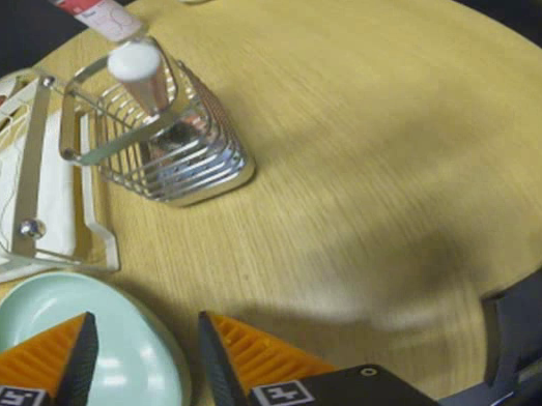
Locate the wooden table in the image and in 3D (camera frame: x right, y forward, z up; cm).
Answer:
(394, 161), at (8.3, 21.0, 2.9)

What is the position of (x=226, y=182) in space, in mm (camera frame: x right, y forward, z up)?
(-29, 225, 15)

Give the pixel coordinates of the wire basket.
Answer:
[175, 139]

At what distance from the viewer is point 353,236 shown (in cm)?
20.1

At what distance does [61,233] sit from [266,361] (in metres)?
0.231

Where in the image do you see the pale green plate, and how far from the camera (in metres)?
(123, 377), 0.202 metres

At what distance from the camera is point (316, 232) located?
0.209 metres

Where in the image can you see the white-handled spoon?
(140,71)

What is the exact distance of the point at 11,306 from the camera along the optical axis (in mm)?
228

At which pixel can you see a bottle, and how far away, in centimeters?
[92,4], 30.9 centimeters

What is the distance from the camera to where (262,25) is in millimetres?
301

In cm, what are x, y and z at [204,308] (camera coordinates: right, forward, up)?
(-3.9, 20.9, -7.8)

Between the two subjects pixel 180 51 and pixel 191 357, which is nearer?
pixel 191 357

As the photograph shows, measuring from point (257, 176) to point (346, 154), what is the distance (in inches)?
2.54

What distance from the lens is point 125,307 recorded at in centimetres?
21.3

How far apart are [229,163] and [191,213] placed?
57 millimetres

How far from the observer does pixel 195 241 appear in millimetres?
231

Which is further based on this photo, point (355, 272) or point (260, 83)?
point (260, 83)

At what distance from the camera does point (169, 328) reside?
0.208 meters

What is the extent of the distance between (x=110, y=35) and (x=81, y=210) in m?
0.280

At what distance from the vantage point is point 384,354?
0.169m

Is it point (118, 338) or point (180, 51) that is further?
point (180, 51)
